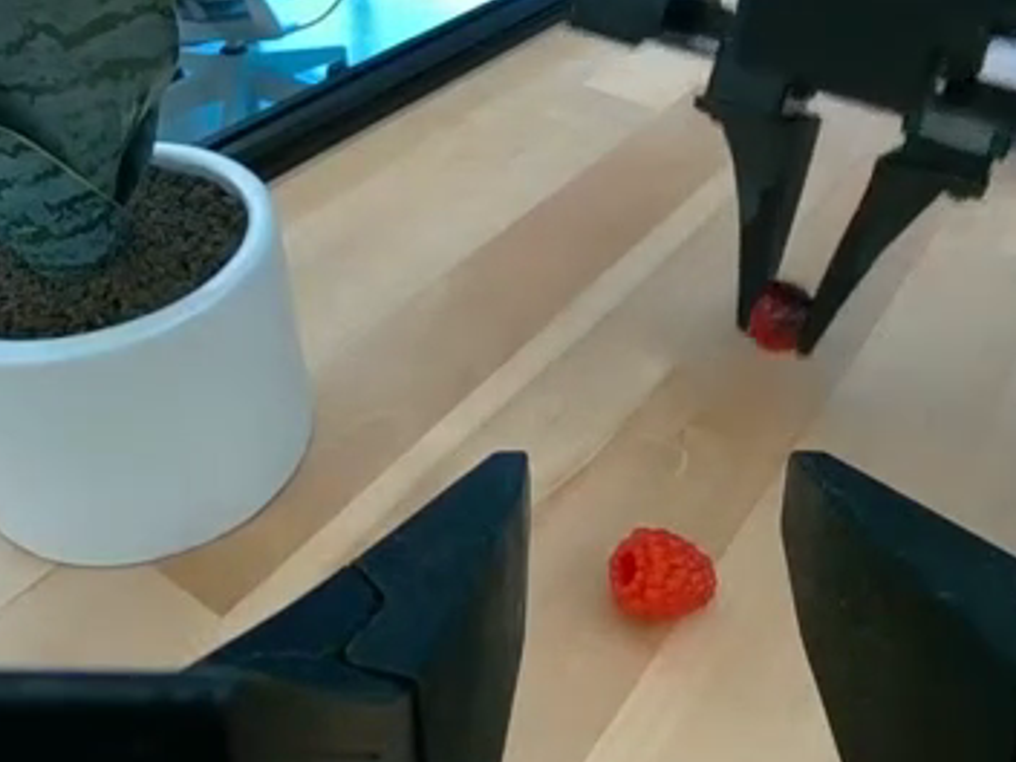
Find the true width of the loose raspberry. Answer in centimetres. Tell me briefly.
Answer: 2.6 centimeters or so.
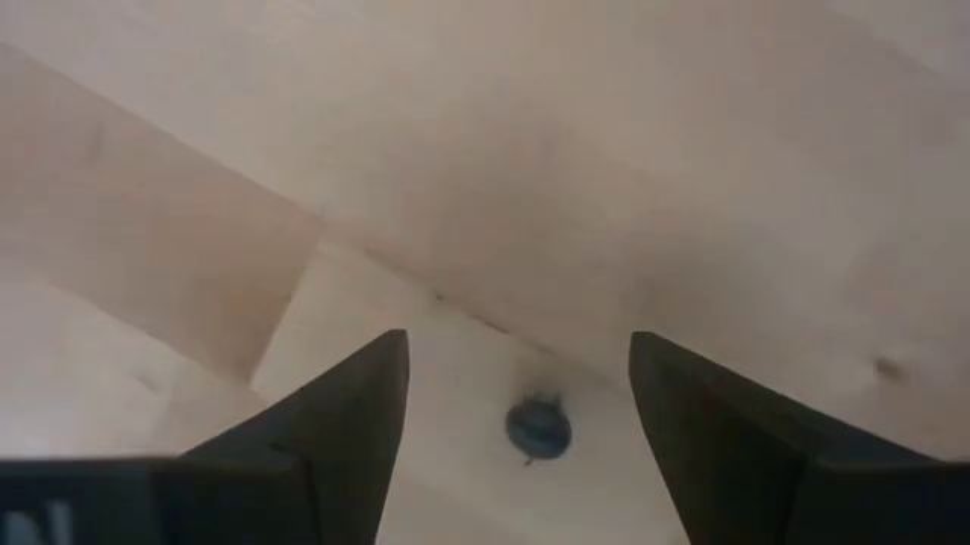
Find the true width of the small dark round berry. Answer in centimetres. Tell me briefly.
Answer: 1.6 centimeters or so.
